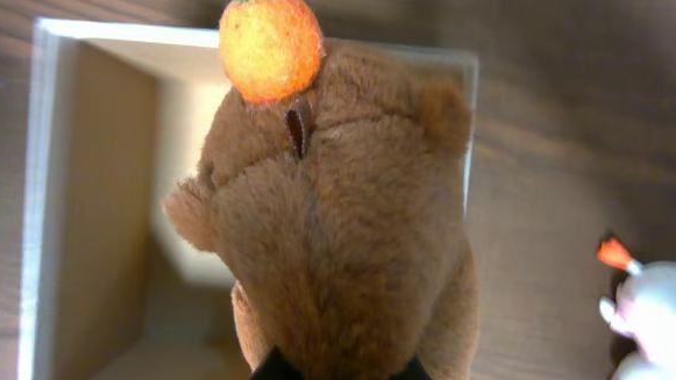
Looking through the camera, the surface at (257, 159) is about 3.2 inches away.
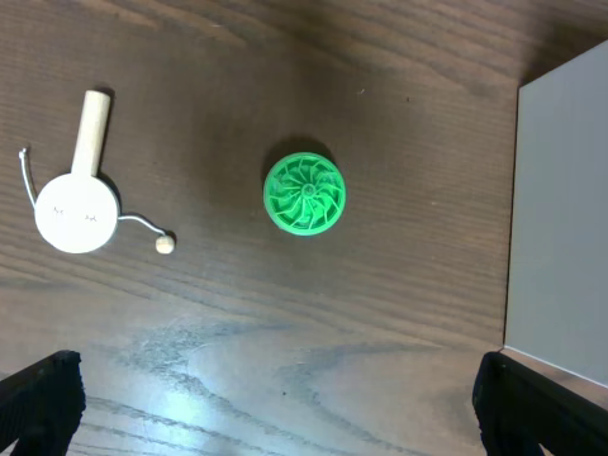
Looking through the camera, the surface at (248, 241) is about 10.8 inches away.
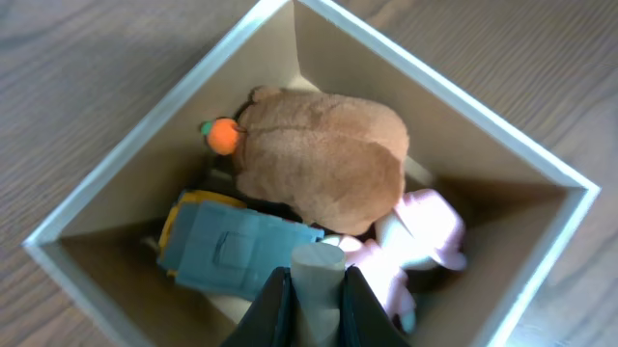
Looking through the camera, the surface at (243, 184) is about 7.3 inches away.
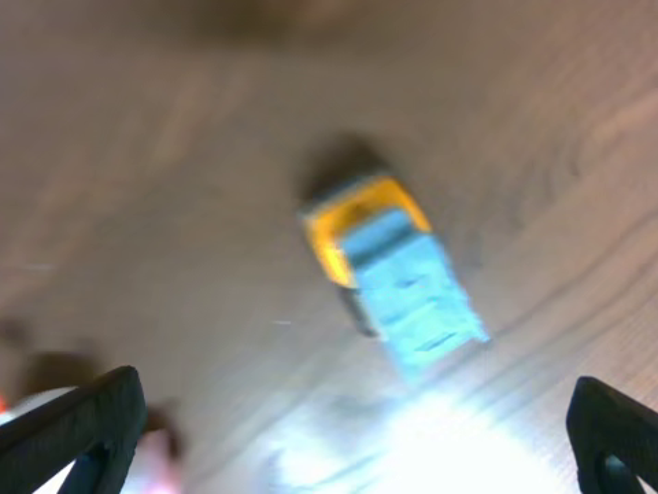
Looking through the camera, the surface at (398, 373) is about 11.4 inches away.
